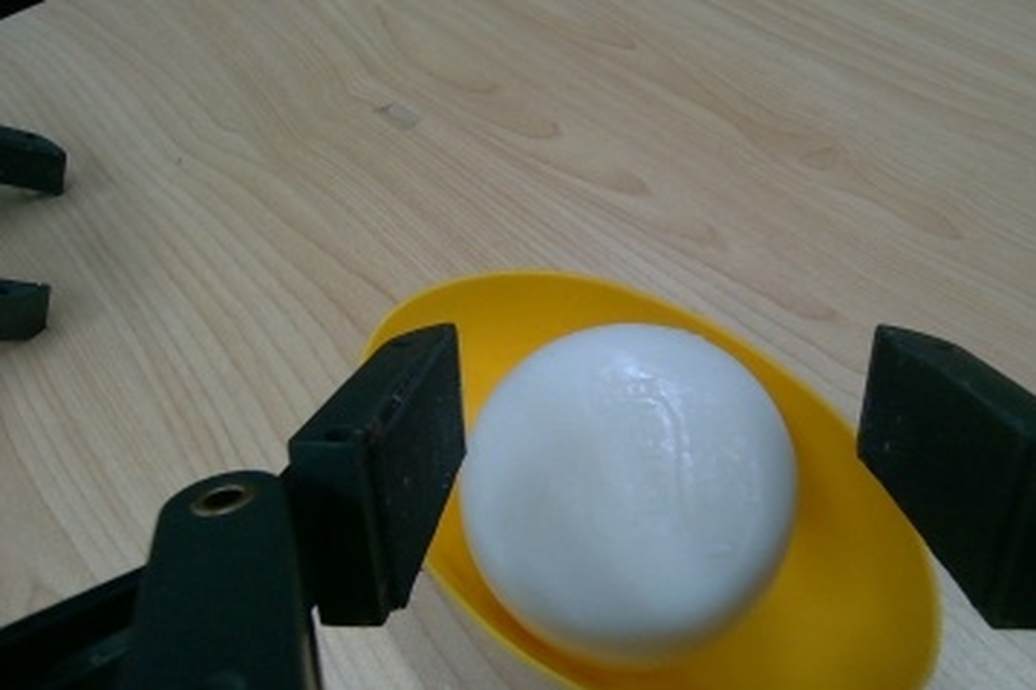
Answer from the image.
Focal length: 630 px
Would a 30 mm slot accommodate the round white soap bar at column 627, row 477 widthwise?
No.
distance from camera to the round white soap bar at column 627, row 477, in millimetres? Number only.
112
Looking at this photo, what's the depth of the yellow dish at column 838, row 627, in millimetres? Number only.
117
